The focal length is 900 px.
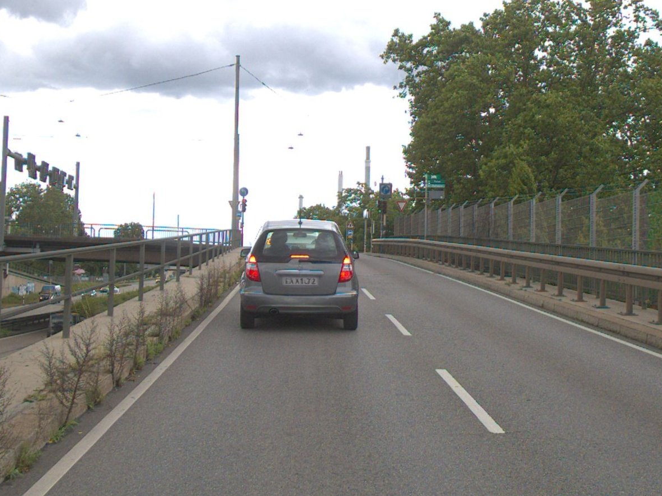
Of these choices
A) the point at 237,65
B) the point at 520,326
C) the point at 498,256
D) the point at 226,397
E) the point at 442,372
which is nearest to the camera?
the point at 226,397

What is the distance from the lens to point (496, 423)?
291 inches

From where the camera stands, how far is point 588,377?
9723 mm

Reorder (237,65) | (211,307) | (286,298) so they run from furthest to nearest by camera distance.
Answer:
(237,65) > (211,307) > (286,298)

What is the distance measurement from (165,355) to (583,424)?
528 cm

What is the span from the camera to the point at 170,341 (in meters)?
11.5

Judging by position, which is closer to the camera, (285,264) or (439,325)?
(285,264)

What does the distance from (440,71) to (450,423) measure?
4242 cm

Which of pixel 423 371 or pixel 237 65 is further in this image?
pixel 237 65

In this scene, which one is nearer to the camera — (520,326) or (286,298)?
(286,298)

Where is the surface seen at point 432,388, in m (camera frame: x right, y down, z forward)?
(0.98, 1.29, 8.72)

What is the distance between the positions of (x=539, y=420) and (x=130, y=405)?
136 inches

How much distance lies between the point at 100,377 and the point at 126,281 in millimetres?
6611

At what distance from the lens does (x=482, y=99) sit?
41892 mm

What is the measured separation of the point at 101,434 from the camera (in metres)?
6.72

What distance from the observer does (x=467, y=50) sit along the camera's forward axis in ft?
151

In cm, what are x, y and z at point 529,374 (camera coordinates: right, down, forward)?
(214, 131, 978)

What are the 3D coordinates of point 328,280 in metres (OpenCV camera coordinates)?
(-0.03, 0.45, 13.02)

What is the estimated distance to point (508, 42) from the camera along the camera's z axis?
45.8 m

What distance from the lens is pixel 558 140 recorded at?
39785 mm

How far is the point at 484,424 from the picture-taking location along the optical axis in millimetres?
7225

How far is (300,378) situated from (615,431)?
3306 millimetres

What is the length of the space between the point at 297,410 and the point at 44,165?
6695 centimetres
